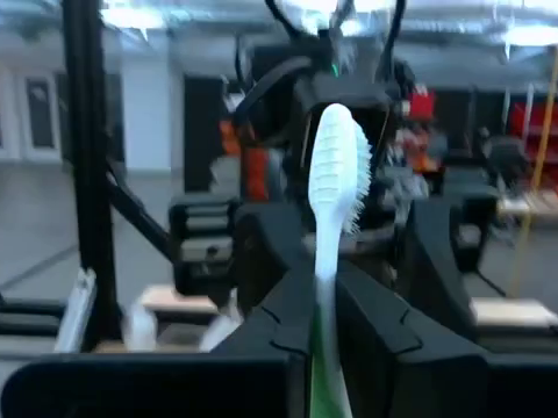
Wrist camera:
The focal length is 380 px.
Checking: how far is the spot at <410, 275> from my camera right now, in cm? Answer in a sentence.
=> From the viewpoint of this photo, the spot at <410, 275> is 17.4 centimeters away.
